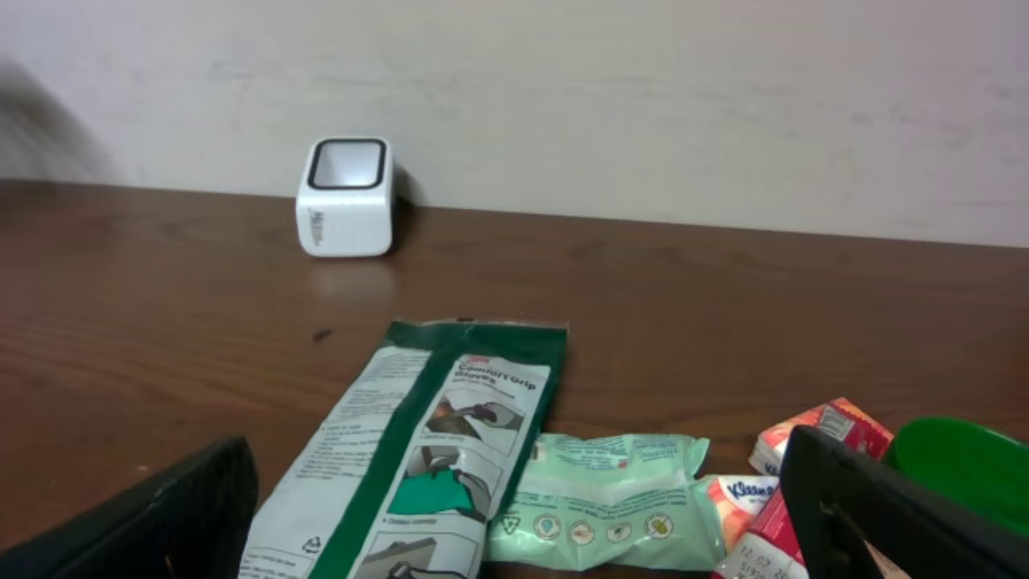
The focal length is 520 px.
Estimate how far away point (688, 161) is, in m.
0.57
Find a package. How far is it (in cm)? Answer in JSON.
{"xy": [383, 504], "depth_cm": 24.9}
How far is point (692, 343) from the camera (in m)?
0.41
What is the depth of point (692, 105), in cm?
54.1
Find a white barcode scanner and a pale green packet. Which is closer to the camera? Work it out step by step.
White barcode scanner: pixel (344, 195), depth ≈ 48.9 cm
Pale green packet: pixel (605, 509), depth ≈ 25.8 cm
Comparison: 25.8 < 48.9
Closer: pale green packet
